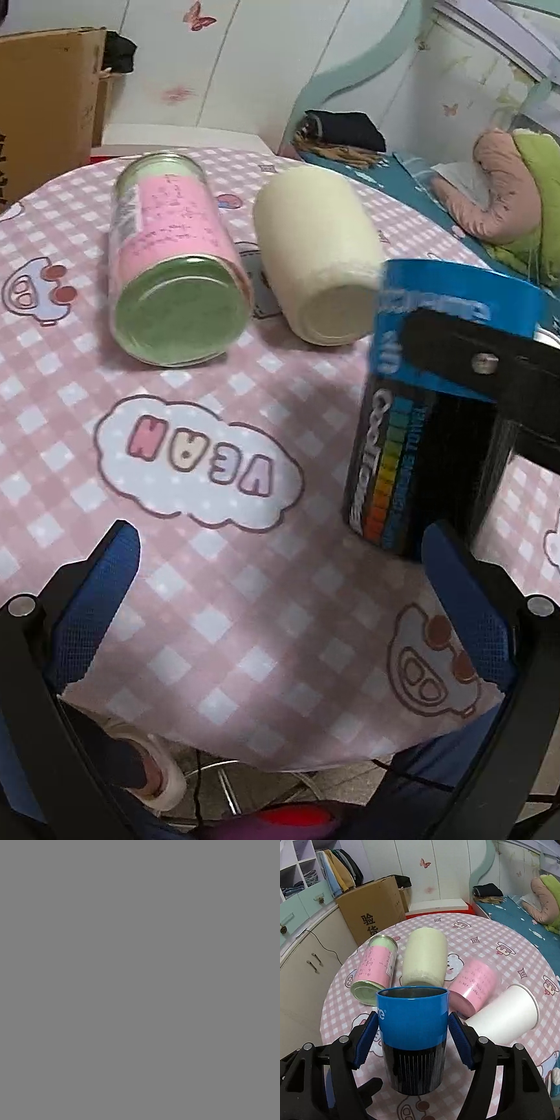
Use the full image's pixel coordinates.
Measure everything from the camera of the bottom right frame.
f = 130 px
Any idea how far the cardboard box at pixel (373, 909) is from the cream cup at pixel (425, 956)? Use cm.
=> 90.6
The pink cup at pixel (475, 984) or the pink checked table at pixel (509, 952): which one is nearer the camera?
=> pink cup
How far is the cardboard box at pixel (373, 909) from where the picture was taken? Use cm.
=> 87.9
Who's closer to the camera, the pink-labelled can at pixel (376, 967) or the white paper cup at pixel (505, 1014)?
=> white paper cup
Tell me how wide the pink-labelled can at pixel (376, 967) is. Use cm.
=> 6.3
